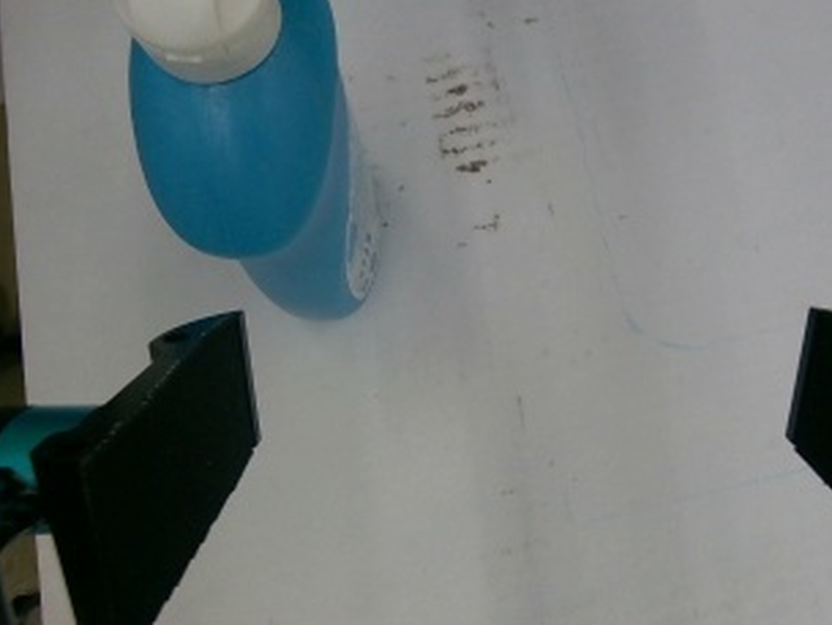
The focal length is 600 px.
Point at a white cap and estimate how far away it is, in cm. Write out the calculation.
Pixel: (200, 15)
Edge pixels: (126, 27), (279, 27)
Span in pixels = 279 − 126 = 153 px
Physical span ≈ 3.1 cm
Distance from the camera = focal length × physical span ÷ span in pixels = 600 × 3.1 ÷ 153 = 12.2 cm
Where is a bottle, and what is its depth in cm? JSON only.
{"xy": [255, 170], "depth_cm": 14.8}
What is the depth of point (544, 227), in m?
0.313
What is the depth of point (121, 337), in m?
0.292
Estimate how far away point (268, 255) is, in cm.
16.5
